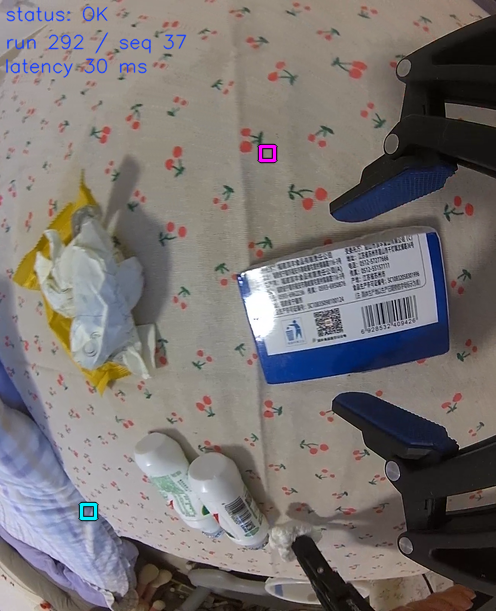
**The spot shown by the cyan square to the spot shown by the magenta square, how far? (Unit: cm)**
70.6 cm

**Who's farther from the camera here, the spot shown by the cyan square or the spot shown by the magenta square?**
the spot shown by the cyan square

